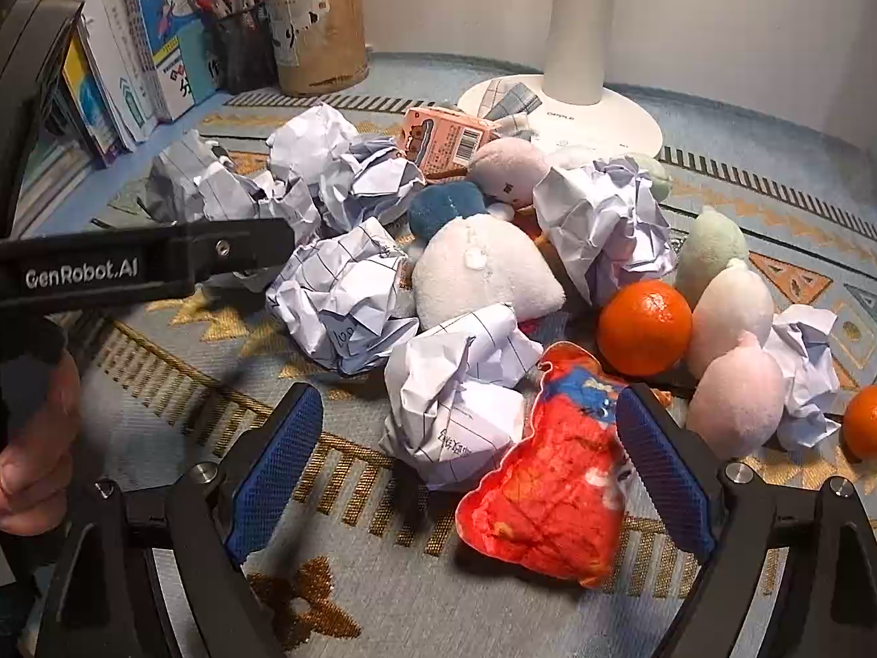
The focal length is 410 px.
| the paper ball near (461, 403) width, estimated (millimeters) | 48 |
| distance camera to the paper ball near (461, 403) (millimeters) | 126 |
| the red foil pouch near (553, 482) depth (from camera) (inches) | 4.4 |
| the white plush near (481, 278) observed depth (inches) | 6.1 |
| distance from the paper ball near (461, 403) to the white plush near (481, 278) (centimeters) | 4.9 |
